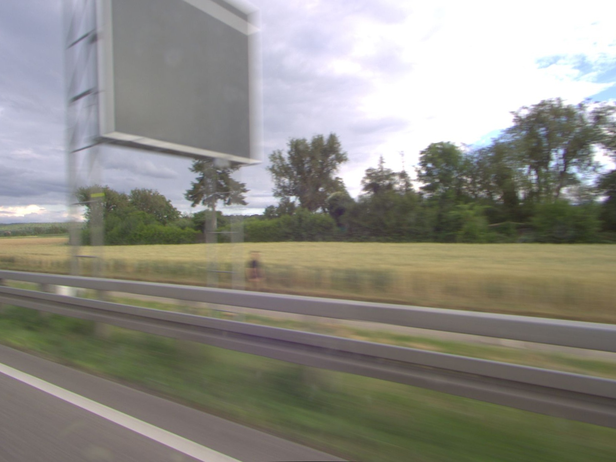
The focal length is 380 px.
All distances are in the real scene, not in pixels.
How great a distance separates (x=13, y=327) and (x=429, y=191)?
40289 millimetres

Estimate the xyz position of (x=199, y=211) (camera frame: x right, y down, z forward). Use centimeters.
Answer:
(-1731, -303, 6063)

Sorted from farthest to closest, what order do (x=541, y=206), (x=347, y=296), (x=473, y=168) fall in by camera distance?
(x=473, y=168) > (x=541, y=206) > (x=347, y=296)

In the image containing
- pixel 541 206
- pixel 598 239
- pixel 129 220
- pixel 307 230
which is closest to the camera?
pixel 598 239

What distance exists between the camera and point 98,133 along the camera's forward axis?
7125 mm

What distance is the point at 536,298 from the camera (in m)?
11.0

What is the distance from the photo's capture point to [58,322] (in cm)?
675

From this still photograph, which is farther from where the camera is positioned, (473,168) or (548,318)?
(473,168)

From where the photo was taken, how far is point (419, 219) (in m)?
35.4

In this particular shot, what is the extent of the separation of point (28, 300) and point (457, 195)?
44144 millimetres

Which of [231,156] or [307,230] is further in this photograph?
[307,230]

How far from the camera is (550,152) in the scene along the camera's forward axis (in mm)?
38694

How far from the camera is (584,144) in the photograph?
3898cm

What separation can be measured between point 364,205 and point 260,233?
42.4ft

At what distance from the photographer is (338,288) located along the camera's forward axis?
14237 mm

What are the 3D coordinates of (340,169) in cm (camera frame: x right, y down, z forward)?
(468, -851, 5502)

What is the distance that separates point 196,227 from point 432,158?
39425mm

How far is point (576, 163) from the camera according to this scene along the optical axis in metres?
40.8

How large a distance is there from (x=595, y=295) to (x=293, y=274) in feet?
33.0

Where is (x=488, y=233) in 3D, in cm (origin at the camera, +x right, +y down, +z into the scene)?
(1539, 25, 3199)

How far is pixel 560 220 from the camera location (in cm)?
2870

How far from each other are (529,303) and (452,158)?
31.0m

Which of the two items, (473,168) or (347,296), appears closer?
(347,296)
